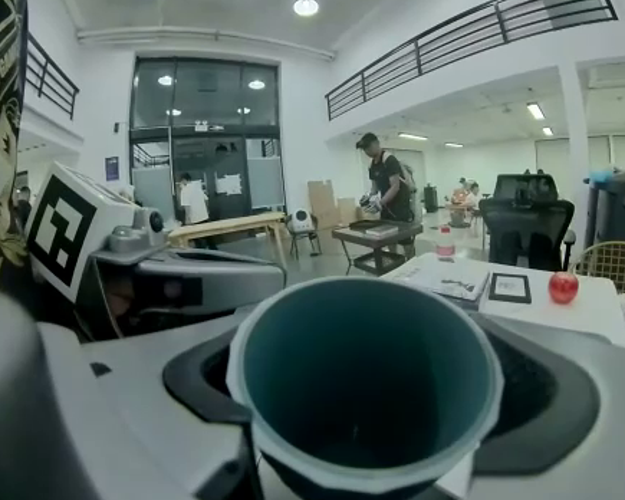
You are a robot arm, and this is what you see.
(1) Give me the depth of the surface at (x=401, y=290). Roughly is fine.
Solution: Looks like 9 centimetres.
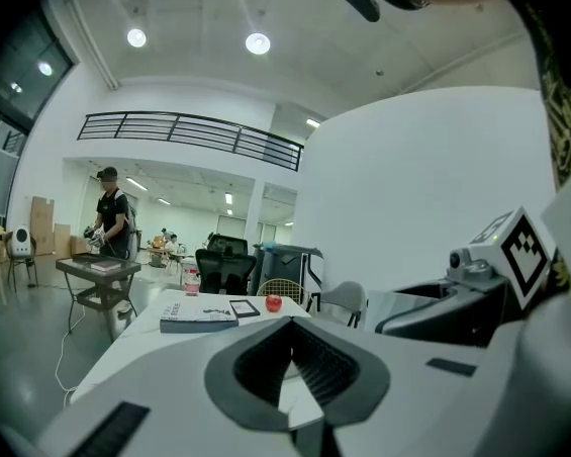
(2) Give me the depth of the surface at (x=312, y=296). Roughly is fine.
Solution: Looks like 142 centimetres.
